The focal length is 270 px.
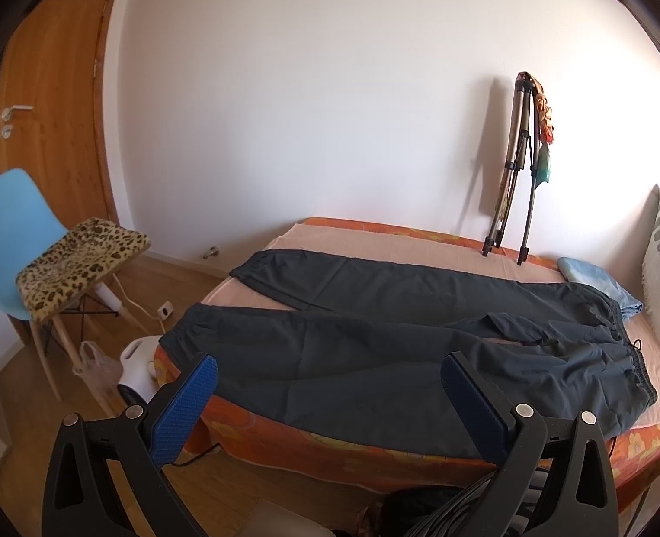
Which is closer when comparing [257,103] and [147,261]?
[257,103]

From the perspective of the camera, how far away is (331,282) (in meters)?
0.485

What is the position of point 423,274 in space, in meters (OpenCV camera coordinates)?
(0.186, 0.012, 0.509)

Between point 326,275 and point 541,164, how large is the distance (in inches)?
21.57

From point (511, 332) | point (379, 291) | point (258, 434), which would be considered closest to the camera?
point (258, 434)

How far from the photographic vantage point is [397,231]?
2.417 feet

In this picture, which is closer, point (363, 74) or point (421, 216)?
point (363, 74)

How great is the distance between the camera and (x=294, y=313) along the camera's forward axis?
400 mm

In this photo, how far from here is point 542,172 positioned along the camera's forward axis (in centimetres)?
42.2

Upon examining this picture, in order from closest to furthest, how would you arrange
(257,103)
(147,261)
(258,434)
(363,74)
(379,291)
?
(258,434) < (379,291) < (363,74) < (257,103) < (147,261)

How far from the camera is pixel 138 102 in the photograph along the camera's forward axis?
85.4cm

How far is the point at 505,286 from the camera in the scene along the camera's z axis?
467mm

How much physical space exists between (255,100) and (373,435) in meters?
0.899

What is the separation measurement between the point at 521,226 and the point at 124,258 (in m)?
1.023

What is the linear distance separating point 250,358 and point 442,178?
0.632 meters

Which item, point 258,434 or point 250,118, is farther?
point 250,118

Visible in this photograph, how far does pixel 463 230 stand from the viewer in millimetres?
689

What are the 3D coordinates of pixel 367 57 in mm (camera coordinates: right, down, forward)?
(98, -559, 535)

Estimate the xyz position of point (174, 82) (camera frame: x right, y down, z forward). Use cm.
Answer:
(-63.6, -77.2, 74.9)

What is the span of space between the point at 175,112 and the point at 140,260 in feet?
3.103

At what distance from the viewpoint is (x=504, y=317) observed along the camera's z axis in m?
0.343

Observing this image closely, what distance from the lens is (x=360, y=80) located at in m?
0.579

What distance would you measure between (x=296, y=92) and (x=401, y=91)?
0.998 ft
